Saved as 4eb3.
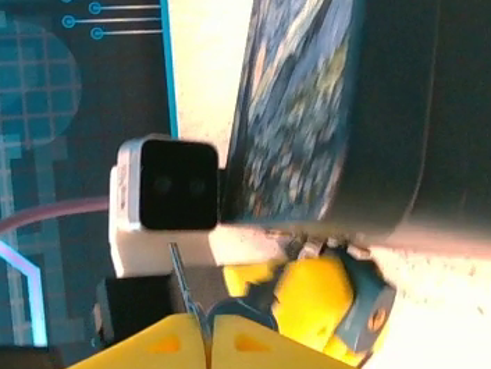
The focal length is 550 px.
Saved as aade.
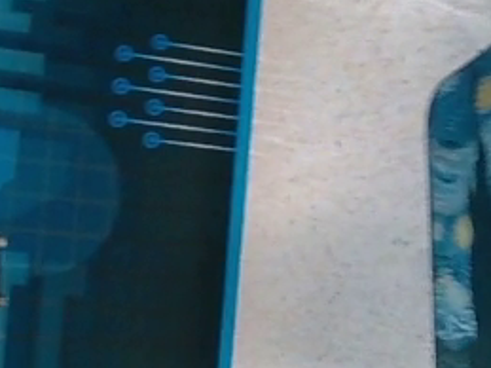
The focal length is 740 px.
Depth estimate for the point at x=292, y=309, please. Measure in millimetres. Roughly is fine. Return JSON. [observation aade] {"result_mm": 601}
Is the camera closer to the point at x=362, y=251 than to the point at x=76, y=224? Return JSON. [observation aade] {"result": true}
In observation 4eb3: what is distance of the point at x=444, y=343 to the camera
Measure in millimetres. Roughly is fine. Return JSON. {"result_mm": 283}
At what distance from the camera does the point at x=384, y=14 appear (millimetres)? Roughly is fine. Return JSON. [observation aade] {"result_mm": 513}
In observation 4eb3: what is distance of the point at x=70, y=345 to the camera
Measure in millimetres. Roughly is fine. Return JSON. {"result_mm": 788}
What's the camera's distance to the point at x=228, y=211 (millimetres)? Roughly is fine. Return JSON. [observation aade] {"result_mm": 843}
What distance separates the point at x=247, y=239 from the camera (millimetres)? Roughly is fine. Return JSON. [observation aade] {"result_mm": 740}
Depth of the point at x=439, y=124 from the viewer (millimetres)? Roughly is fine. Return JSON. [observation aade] {"result_mm": 283}
